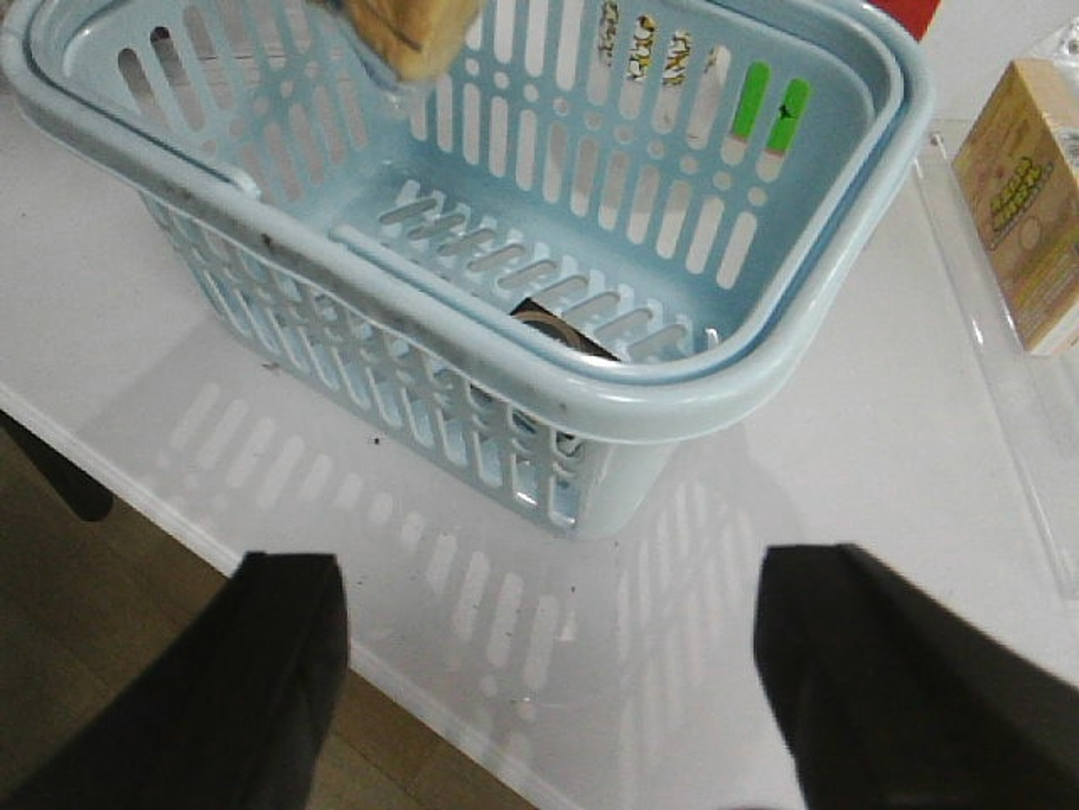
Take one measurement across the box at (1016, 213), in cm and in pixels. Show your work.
Real size ≈ 15.7 cm
Opposite edges: (1016, 61), (1016, 329)
Size in the image = 329 − 61 = 268 px
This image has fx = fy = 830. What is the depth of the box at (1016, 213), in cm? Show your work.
Distance from the camera = focal length × real size / size in the image = 830 × 15.7 / 268 = 48.6 cm
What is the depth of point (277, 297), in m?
0.356
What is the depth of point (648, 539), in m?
0.409
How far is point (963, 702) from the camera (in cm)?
7.5
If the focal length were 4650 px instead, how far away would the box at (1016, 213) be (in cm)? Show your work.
Distance from the camera = focal length × real size / size in the image = 4650 × 15.7 / 268 = 272.4 cm
